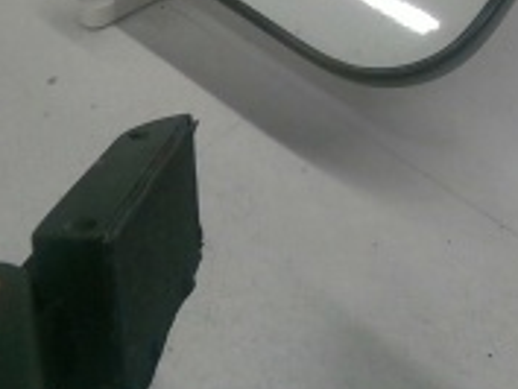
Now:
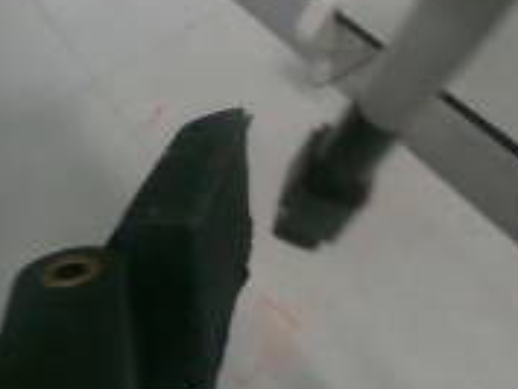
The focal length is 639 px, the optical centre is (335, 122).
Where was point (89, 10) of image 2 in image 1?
out of view
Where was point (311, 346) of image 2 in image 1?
out of view
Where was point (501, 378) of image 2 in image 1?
out of view
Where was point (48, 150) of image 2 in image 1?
out of view
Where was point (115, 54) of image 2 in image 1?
out of view
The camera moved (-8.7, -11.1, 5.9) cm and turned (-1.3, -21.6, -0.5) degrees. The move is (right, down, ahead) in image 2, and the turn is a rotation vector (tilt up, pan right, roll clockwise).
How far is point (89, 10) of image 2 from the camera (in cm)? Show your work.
Same point in image 1: out of view, so can't triangulate
Depth ≈ 31.7 cm
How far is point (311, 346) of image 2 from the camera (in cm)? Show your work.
Same point in image 1: out of view, so can't triangulate
Depth ≈ 18.6 cm
